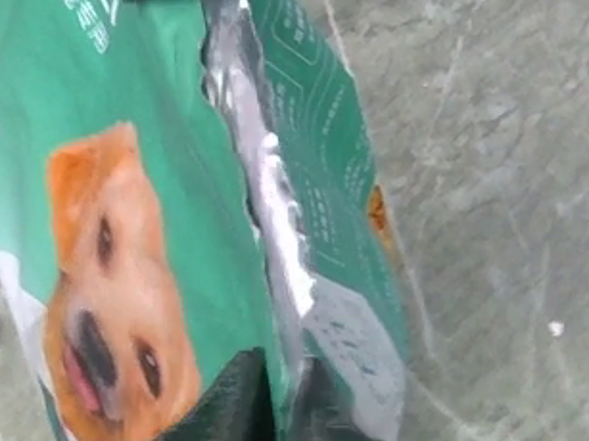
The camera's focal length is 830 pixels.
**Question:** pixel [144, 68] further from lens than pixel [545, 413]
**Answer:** No.

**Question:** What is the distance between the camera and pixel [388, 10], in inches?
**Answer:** About 22.7 inches.

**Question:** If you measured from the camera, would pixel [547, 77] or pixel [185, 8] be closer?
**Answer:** Pixel [185, 8].

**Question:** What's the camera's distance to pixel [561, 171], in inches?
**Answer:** About 21.4 inches.

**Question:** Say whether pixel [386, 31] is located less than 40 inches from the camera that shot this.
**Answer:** Yes.

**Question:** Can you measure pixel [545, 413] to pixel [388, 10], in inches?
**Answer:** About 11.3 inches.

